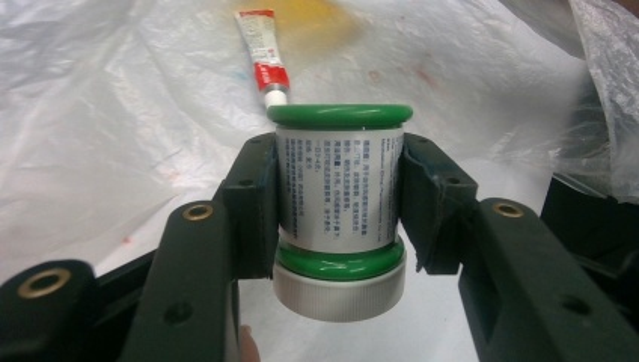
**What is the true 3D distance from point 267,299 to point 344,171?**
10.1 cm

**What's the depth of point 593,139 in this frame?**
23.4 cm

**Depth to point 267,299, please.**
16.0 cm

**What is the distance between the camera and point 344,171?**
8.6 cm

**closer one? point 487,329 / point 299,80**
Point 487,329

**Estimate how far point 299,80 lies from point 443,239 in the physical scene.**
19.4 cm

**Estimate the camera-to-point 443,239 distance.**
7.7 cm

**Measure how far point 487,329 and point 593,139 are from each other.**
24.1 cm

